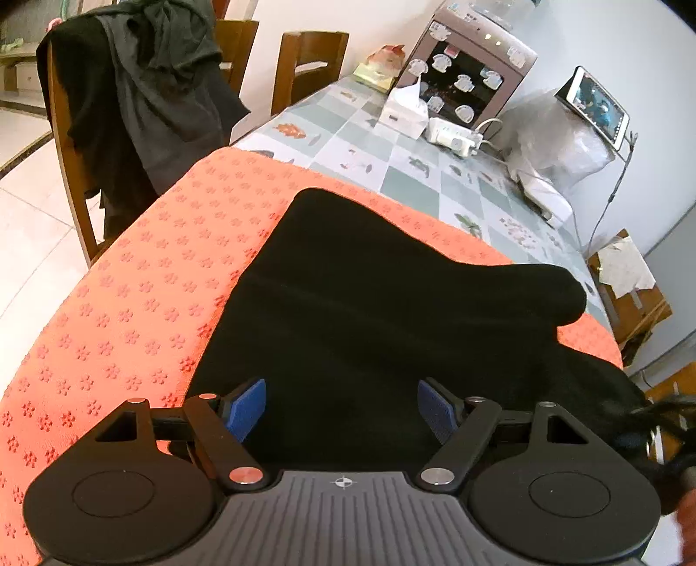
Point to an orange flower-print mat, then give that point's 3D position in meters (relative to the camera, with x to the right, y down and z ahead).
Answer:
[130,304], at (-0.156, 0.002, 0.203)

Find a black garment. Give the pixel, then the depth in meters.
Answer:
(370, 296), 0.258 meters

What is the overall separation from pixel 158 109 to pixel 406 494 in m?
0.602

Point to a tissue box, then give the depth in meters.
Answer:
[404,109], 0.574 meters

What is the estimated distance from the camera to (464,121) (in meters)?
0.719

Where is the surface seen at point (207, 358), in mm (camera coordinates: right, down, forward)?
(-82, 35, 186)

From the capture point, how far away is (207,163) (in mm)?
322

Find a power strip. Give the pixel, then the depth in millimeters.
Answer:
(452, 137), 630 millimeters

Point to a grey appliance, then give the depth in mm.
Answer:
(465, 82), 640 mm

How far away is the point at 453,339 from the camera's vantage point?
25.1 centimetres

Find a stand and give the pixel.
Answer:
(600, 109)

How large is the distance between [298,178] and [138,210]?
0.402 metres

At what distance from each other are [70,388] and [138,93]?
494mm

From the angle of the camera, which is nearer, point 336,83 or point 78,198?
point 78,198

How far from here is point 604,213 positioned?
0.909m

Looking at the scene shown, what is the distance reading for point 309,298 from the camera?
235mm

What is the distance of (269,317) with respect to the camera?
21.6 centimetres

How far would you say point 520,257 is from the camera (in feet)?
1.645

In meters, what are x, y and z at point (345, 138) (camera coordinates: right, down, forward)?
(0.005, -0.269, 0.489)

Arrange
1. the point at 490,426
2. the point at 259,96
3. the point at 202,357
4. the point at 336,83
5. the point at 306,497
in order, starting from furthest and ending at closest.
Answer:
the point at 259,96 → the point at 336,83 → the point at 202,357 → the point at 490,426 → the point at 306,497

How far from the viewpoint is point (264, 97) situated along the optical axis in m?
0.973

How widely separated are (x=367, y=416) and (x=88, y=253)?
68.6cm

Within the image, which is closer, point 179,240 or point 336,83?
point 179,240
